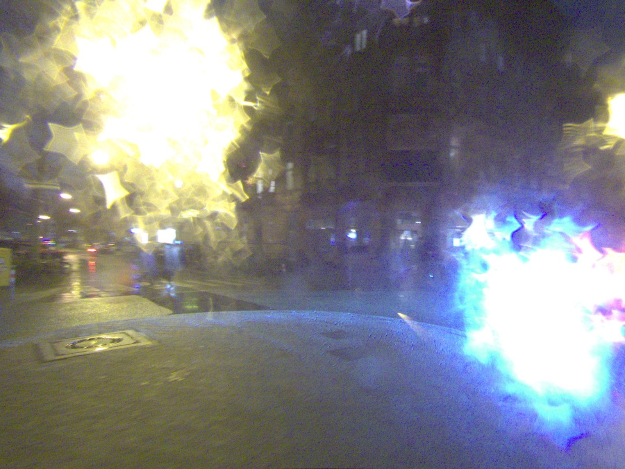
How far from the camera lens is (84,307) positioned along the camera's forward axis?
8.78m

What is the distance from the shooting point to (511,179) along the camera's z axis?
25.5 metres

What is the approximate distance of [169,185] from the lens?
173 ft

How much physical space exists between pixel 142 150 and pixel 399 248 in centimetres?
2767

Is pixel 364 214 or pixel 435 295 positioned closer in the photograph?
pixel 435 295

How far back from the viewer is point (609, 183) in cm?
3599

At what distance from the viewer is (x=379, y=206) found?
20727 millimetres

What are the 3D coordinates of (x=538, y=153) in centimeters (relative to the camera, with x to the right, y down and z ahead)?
(1655, -573, 2763)

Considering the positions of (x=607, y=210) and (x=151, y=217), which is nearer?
(x=607, y=210)

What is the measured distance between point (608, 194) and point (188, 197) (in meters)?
45.6

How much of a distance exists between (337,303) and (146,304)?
4517 mm

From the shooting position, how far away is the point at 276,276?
16969mm

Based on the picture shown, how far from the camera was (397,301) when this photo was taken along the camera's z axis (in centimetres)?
974

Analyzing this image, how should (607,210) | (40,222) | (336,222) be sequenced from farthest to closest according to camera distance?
(607,210)
(336,222)
(40,222)

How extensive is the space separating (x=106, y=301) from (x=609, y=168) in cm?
4555

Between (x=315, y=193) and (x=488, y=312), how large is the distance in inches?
719

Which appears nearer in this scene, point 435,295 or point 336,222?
point 435,295

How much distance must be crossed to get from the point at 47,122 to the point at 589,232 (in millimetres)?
41486

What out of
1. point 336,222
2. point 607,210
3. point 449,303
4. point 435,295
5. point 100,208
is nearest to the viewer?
point 449,303

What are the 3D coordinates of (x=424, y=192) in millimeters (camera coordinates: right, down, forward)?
(5995, -2182, 20357)

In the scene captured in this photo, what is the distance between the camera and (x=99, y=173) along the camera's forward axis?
36113 millimetres

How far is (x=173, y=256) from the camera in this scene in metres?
30.6

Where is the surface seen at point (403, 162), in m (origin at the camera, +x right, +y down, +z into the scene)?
(4.72, -3.55, 19.74)
